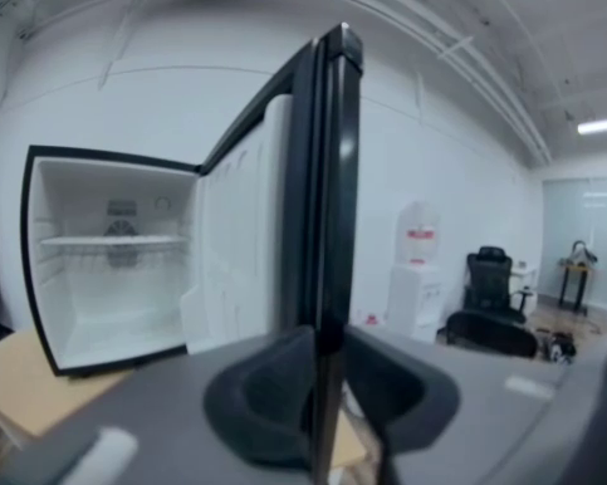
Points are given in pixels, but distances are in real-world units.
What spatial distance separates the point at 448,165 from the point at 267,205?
6.977 ft

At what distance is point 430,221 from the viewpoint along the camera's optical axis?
1163mm

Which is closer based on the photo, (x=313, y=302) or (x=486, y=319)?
(x=313, y=302)

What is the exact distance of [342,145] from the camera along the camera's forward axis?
101 mm

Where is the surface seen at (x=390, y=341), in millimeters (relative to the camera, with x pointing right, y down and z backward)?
(42, 50, -83)

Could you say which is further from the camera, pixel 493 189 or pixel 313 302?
pixel 493 189

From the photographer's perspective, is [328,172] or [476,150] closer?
[328,172]

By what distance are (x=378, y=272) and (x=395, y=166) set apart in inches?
33.23

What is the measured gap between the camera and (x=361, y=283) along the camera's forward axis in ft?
4.285

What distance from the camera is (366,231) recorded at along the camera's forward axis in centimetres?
128.7

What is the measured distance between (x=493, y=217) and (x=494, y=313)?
4.246 feet

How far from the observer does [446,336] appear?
74.9cm

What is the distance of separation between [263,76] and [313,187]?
1.455 metres

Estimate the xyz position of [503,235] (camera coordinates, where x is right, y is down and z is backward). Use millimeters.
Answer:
(2934, -77, -1912)

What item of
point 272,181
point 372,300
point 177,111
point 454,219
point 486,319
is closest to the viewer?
point 272,181

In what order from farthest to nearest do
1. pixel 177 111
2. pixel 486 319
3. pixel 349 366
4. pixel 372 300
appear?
pixel 372 300, pixel 177 111, pixel 486 319, pixel 349 366

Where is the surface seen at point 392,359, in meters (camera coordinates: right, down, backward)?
(0.036, 0.051, -0.068)

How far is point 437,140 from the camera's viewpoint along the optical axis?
4.697ft

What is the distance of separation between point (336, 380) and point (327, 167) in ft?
0.449

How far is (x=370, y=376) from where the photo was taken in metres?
0.080

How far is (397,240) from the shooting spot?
53.10 inches

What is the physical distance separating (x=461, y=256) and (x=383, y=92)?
1.823 m

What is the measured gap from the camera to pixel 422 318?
45.24 inches
